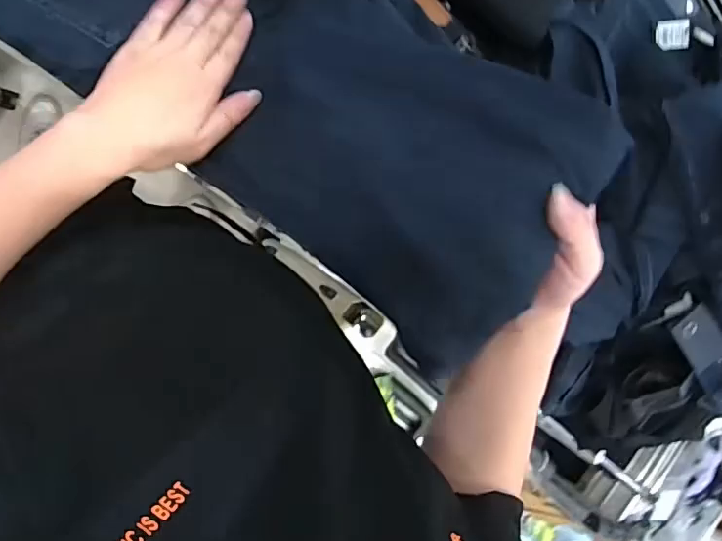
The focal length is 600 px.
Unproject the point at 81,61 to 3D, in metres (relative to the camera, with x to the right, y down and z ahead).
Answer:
(-0.203, -0.157, 0.394)

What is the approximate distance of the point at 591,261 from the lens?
342 mm

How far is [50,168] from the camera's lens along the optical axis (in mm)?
350

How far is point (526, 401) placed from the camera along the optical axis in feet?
1.425

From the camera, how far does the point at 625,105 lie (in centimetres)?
67.0

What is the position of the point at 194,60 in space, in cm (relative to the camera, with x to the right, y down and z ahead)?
(-12.1, -15.8, 41.9)

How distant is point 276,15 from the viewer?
1.452ft

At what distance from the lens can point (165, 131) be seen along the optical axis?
0.399m

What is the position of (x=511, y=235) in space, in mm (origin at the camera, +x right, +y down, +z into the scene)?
(84, -17, 325)

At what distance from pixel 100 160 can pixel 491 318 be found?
10.59 inches

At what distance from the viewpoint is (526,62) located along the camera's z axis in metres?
0.681

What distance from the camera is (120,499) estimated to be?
0.190 meters

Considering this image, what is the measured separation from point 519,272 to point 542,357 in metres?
0.119

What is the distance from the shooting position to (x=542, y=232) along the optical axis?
1.071ft
